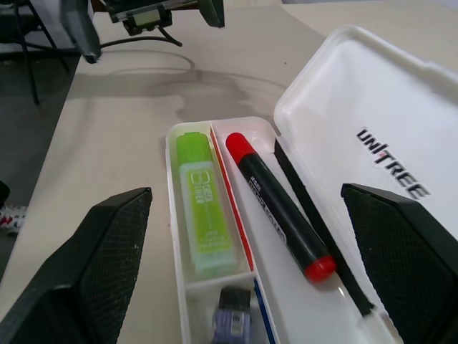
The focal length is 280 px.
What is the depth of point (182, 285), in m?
0.156
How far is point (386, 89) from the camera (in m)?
0.169
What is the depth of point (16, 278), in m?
0.157
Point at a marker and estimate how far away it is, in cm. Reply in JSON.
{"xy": [280, 212], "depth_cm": 17.6}
